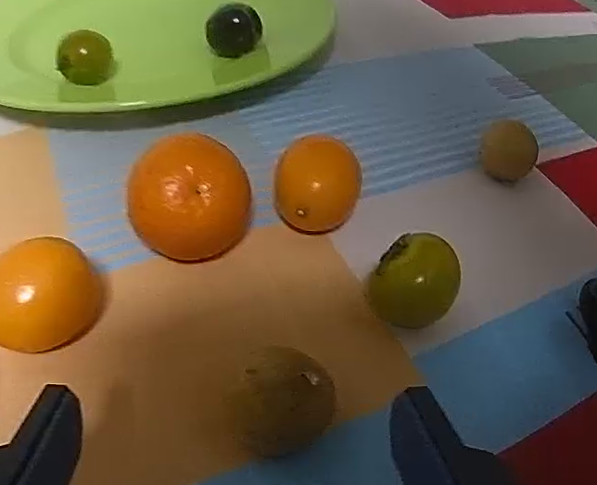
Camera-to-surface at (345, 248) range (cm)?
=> The depth is 19.8 centimeters.
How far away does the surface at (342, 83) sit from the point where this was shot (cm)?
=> Estimated at 27.8 centimeters.
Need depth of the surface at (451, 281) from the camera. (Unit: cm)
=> That's 16.6 centimeters.
